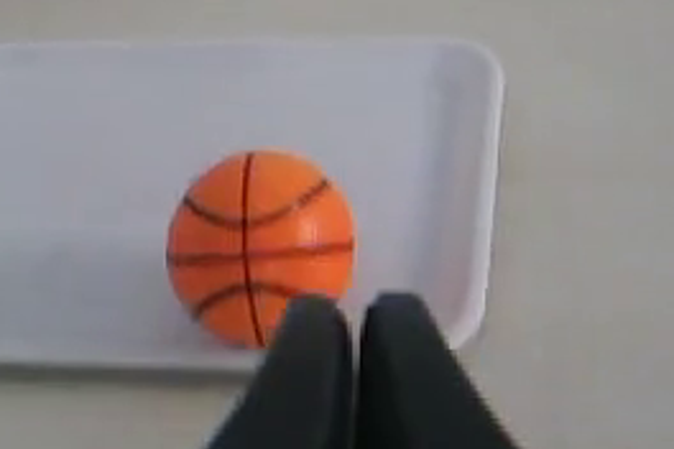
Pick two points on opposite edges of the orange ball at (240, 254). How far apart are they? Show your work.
Actual span ≈ 6.0 cm
Endpoints: (178, 295), (338, 191)
Apparent span = √((338 − 178)² + (295 − 191)²) = 191 px
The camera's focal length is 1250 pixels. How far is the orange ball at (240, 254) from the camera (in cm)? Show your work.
Distance from the camera = focal length × actual span ÷ apparent span = 1250 × 6.0 ÷ 191 = 39.3 cm
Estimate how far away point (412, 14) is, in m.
0.59
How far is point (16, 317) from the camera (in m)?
0.44
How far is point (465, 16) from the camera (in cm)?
58.4
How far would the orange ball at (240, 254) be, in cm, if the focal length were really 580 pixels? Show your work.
Distance from the camera = focal length × actual span ÷ apparent span = 580 × 6.0 ÷ 191 = 18.2 cm
